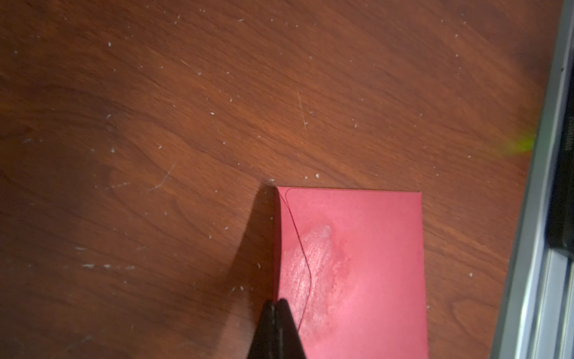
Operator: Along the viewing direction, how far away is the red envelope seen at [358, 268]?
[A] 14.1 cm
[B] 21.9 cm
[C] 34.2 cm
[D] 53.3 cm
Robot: A
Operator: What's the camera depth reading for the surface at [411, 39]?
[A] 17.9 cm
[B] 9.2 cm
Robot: A
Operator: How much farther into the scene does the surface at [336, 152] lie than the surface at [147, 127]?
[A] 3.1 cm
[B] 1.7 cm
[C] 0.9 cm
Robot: A
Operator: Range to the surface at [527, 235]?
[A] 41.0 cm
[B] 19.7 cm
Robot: B
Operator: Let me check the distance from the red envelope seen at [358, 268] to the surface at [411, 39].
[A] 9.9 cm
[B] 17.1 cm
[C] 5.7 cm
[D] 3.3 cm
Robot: B
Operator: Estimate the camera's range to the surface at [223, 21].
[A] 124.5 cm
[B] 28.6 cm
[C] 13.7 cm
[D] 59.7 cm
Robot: C
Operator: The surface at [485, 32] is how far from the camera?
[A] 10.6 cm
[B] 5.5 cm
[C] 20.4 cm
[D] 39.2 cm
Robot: C
